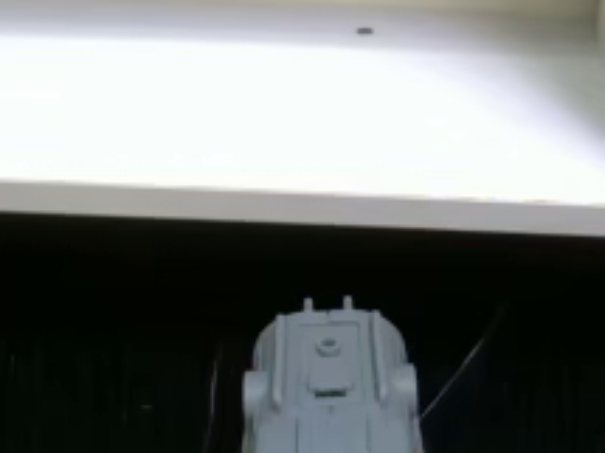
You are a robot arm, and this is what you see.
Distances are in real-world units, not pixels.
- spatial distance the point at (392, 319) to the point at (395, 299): 1.7 centimetres
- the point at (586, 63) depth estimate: 40.1 centimetres
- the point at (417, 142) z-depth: 33.1 centimetres
